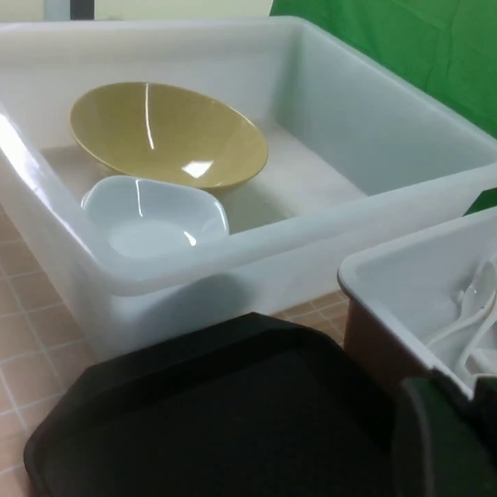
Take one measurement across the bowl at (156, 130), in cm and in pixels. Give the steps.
Real span ≈ 22.6 cm
Edges: (71, 115), (267, 152)
Apparent span = √((267 − 71)² + (152 − 115)²) = 199 px
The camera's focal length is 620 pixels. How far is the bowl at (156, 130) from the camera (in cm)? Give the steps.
Depth = focal length × real span ÷ apparent span = 620 × 22.6 ÷ 199 = 70.4 cm
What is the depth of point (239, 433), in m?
0.509
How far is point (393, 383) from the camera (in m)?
0.539
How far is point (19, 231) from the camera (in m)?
0.636
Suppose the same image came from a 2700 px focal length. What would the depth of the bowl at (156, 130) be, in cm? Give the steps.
Depth = focal length × real span ÷ apparent span = 2700 × 22.6 ÷ 199 = 306.6 cm
